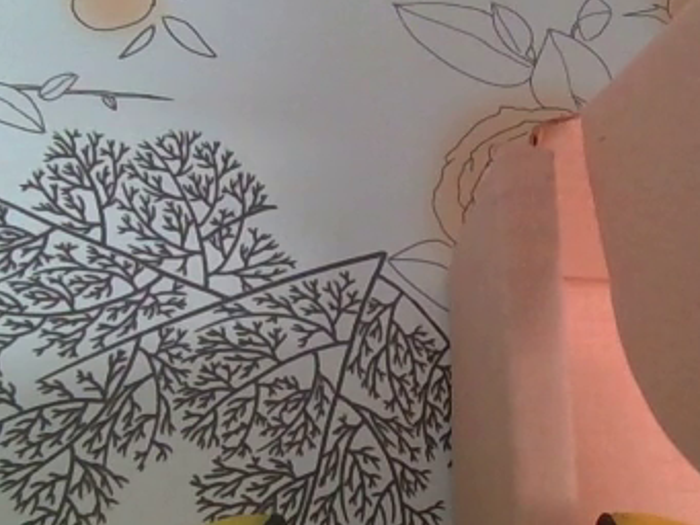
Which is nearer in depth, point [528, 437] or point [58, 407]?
point [528, 437]
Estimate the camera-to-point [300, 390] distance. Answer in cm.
11.2
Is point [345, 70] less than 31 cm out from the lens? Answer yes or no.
Yes
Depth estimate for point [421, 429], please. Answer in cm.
11.2
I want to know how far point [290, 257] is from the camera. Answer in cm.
11.9
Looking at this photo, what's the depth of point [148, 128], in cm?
12.4
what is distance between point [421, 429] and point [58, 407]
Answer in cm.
4.8
